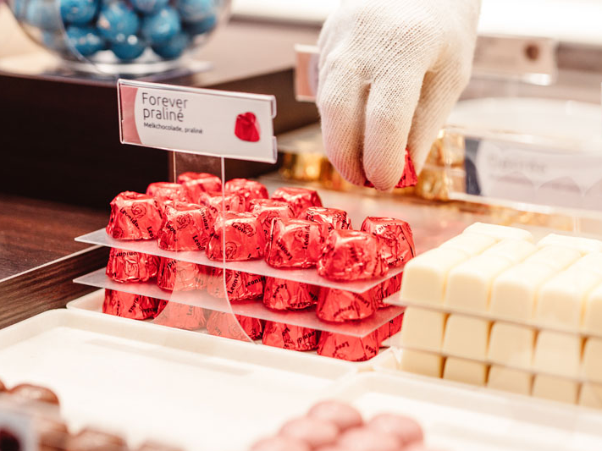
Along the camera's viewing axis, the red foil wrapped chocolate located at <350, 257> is 0.847 m out.
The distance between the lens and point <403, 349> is 0.827 m.
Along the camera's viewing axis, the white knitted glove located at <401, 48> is 0.914 m out.
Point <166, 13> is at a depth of 1.082 m.
